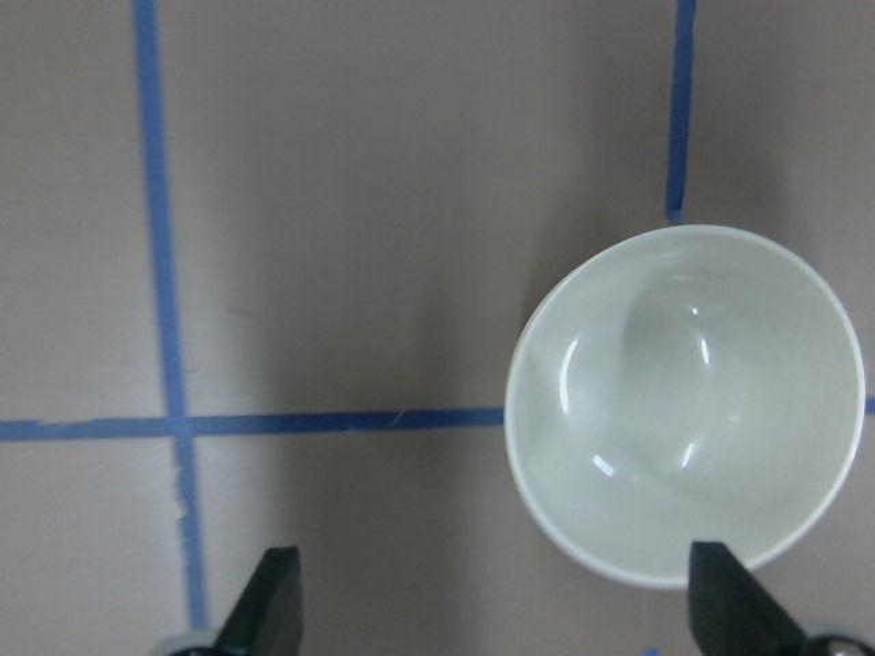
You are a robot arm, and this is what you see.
Operator: What is the depth gap between the gripper fingertips and the bowl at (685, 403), along the approach direction only, in metres?
Robot: around 0.166 m
Operator: In this picture, the bowl is left of the gripper or right?
Robot: right
